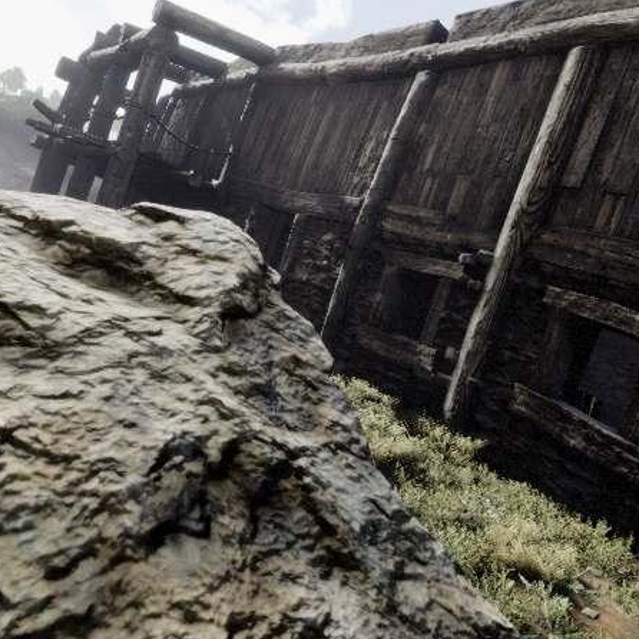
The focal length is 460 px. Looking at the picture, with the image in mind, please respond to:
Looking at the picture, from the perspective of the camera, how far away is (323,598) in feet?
2.82

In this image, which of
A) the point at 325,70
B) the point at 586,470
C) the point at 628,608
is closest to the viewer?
the point at 628,608

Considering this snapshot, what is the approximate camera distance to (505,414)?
4846mm

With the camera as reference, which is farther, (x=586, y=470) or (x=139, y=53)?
(x=139, y=53)

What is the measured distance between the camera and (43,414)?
921mm

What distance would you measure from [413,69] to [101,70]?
8438mm

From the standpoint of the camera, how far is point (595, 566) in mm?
3242

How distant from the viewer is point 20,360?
107 centimetres

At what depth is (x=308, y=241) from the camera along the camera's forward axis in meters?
7.94

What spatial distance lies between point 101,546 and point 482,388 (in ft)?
16.1

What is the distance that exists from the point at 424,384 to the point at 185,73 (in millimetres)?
12133

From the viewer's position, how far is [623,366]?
474 inches

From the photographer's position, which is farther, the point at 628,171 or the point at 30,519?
the point at 628,171

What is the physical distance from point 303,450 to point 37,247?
1033 mm

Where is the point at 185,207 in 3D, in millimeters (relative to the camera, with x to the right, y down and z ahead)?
(-3301, -2796, 11991)

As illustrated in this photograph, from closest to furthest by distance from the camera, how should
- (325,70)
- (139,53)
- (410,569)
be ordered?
1. (410,569)
2. (325,70)
3. (139,53)

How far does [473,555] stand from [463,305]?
337 cm

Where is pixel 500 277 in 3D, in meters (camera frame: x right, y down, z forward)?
(2.11, -0.48, 5.17)

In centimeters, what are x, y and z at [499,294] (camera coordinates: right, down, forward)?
(209, -28, 514)

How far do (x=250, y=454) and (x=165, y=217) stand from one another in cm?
112

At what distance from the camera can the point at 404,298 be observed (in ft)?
21.7

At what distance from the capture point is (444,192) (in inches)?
243

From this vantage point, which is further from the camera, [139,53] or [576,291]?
[139,53]
